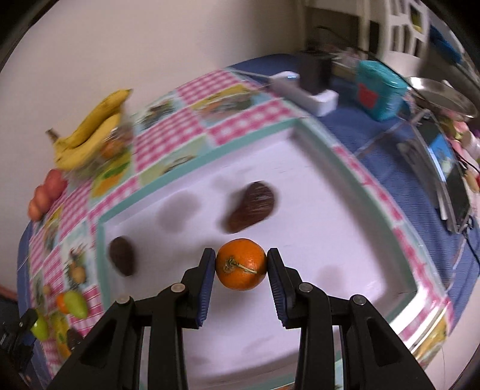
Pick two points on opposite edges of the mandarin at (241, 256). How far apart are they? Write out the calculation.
Actual size ≈ 3.4 cm
Endpoints: (241, 238), (241, 291)
Size in pixels = 291 - 238 = 53 px
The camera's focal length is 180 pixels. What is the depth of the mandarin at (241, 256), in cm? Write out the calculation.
Depth = focal length × actual size / size in pixels = 180 × 3.4 / 53 = 11.5 cm
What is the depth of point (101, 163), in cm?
27.8
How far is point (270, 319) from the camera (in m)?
0.14
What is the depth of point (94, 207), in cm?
24.0
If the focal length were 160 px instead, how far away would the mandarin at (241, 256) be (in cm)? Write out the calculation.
Depth = focal length × actual size / size in pixels = 160 × 3.4 / 53 = 10.3 cm
